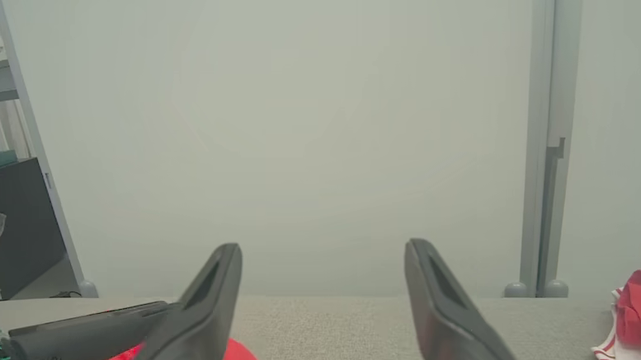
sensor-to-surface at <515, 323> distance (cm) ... 40
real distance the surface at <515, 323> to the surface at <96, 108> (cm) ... 81
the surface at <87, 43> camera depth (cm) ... 78
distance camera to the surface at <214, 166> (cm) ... 79
